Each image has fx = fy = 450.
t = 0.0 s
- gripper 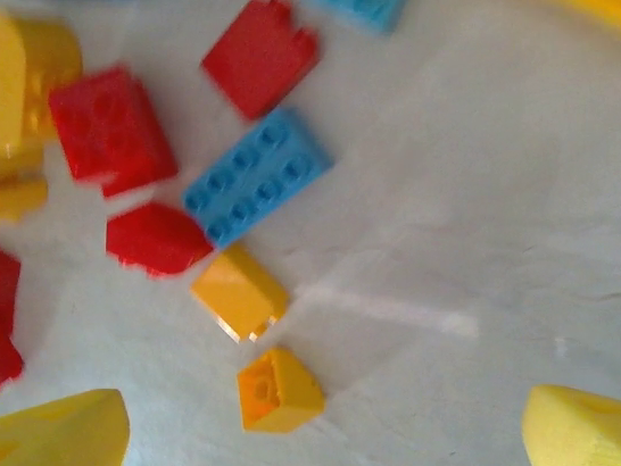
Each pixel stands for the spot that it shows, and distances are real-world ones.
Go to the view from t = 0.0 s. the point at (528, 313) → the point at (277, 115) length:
13.4 cm.
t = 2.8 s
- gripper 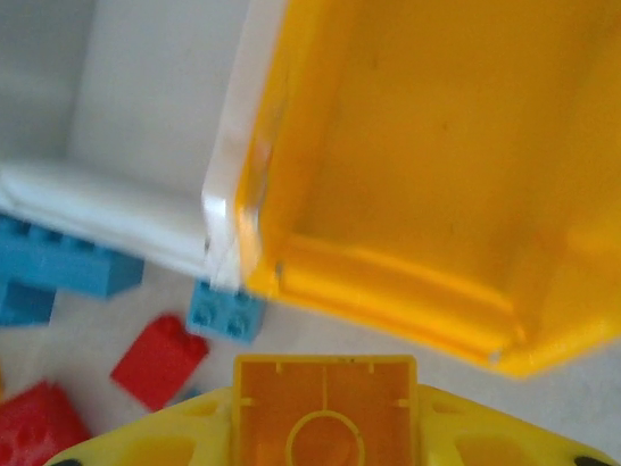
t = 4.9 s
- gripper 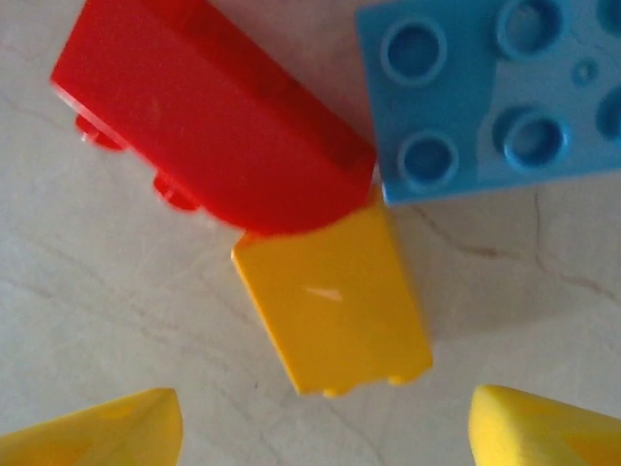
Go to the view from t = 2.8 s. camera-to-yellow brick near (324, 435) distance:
7.4 cm.
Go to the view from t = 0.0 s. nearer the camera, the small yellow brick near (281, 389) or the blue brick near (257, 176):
The blue brick.
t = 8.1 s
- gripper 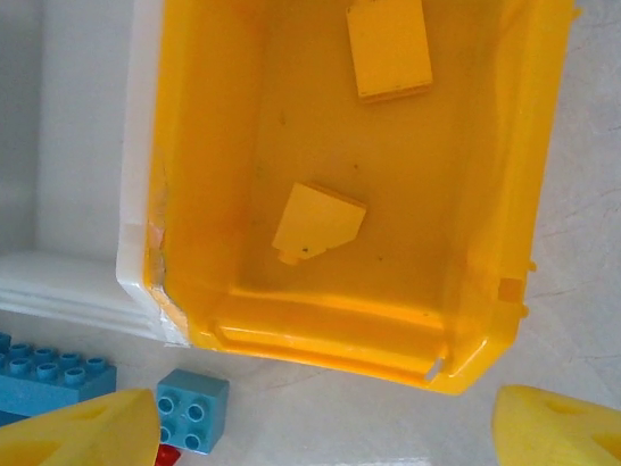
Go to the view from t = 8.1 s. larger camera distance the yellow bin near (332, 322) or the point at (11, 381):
The point at (11, 381).
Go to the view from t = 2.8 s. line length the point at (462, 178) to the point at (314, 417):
15.2 cm.
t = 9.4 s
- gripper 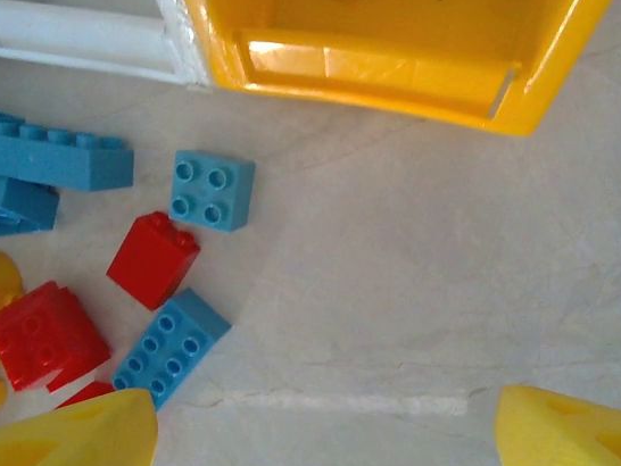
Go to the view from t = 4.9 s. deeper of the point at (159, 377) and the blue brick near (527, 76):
The point at (159, 377).
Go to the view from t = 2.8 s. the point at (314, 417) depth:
7.2 cm.
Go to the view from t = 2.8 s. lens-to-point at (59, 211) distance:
18.7 cm.
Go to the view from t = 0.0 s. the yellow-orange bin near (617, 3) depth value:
12.1 cm.
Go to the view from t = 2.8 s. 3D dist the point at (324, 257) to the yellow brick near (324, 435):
11.9 cm.
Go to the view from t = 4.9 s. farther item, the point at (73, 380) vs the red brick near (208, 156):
The point at (73, 380).
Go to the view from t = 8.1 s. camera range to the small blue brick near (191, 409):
21.9 cm.
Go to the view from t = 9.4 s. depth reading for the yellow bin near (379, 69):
15.2 cm.
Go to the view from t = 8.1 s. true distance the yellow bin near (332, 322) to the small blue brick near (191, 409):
8.8 cm.
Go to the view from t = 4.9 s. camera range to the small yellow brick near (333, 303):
9.1 cm.
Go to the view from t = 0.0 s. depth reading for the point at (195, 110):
20.9 cm.
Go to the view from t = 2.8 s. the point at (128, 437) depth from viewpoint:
6.8 cm.
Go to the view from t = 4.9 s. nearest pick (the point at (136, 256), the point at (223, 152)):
The point at (223, 152).
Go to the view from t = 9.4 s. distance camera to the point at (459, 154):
18.9 cm.
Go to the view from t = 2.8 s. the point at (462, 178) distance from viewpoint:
19.8 cm.
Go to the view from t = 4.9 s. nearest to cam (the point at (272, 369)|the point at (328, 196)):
The point at (328, 196).
